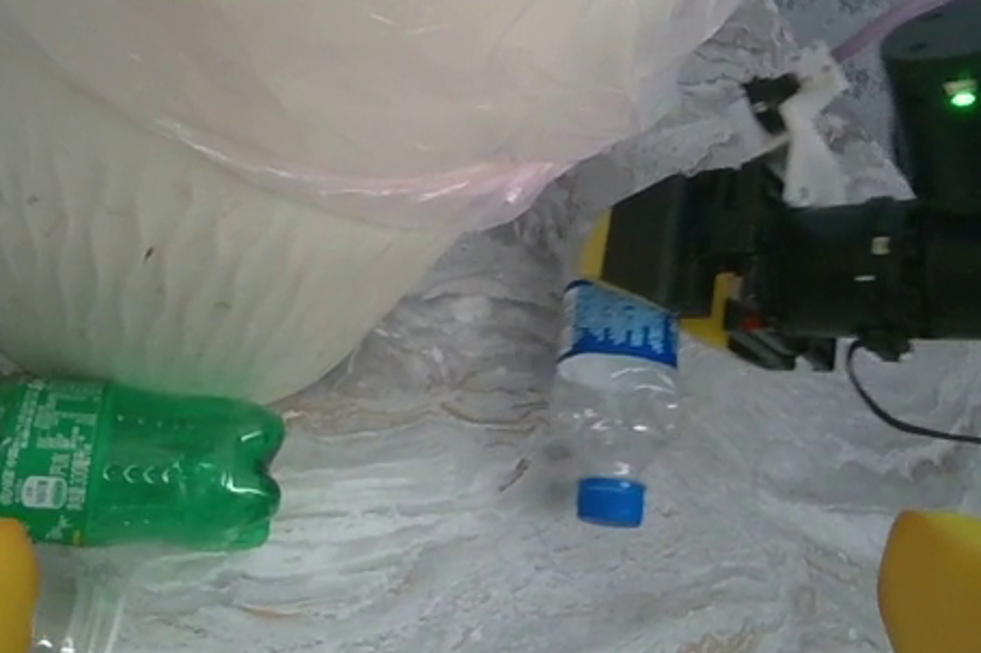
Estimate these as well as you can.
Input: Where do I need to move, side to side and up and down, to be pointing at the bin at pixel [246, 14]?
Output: left 1.5 in, then up 1.7 in
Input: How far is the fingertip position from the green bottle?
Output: 9.4 in
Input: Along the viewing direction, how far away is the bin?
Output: 6.0 in
